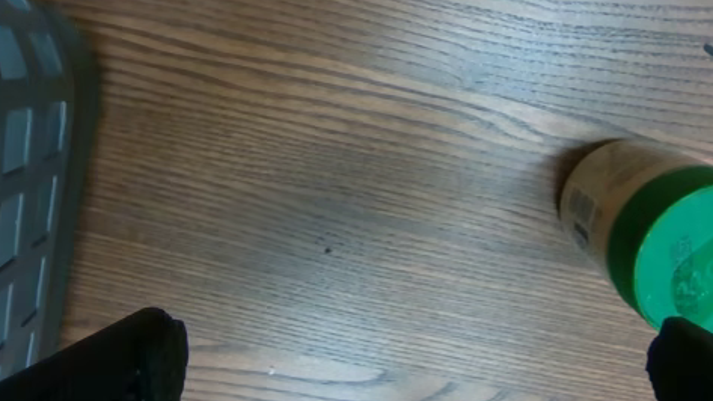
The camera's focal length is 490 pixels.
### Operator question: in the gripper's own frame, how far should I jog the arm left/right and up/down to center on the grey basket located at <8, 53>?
Move 13.1 centimetres left and 3.6 centimetres up.

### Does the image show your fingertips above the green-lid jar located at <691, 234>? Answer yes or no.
No.

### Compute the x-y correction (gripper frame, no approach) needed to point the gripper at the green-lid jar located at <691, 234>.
It's 10.1 centimetres right and 2.7 centimetres down.

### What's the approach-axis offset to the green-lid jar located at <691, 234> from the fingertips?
Around 7.6 centimetres forward.

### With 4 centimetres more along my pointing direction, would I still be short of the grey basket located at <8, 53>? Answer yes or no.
Yes.

